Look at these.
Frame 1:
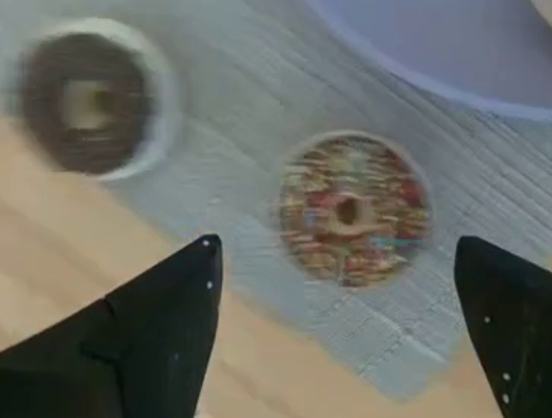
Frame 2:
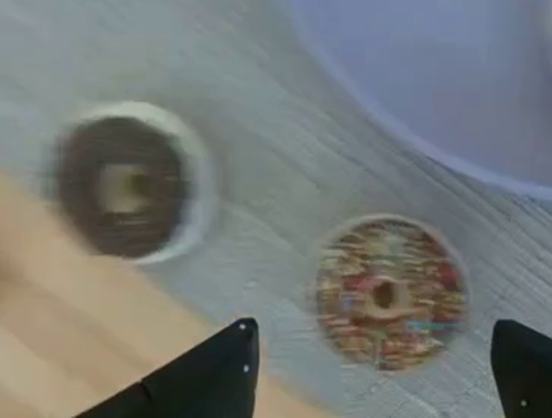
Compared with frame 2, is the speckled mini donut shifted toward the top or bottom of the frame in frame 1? top
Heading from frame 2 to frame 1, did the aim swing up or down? down
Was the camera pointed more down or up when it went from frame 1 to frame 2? up
